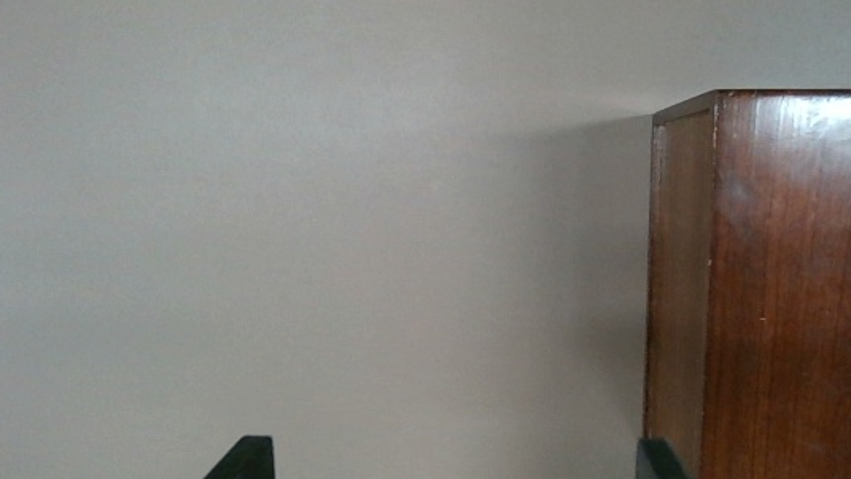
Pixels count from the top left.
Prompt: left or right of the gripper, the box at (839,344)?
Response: right

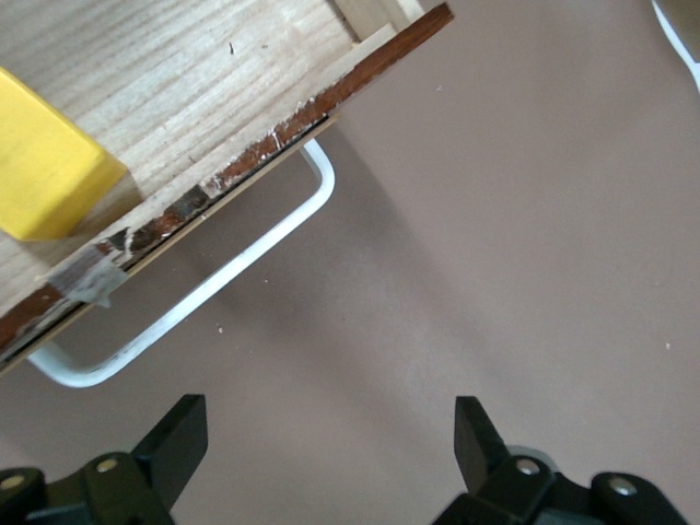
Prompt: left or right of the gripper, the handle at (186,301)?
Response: left

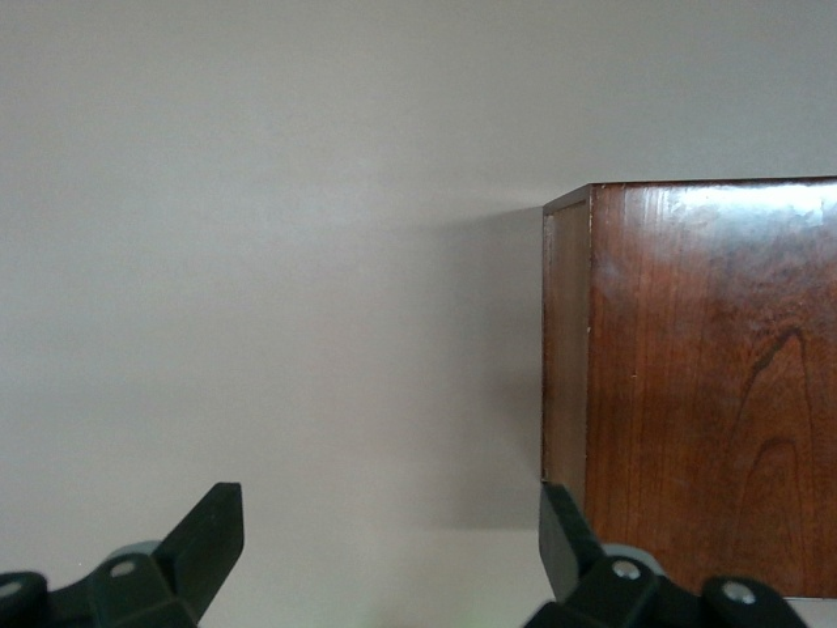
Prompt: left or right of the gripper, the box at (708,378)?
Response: right

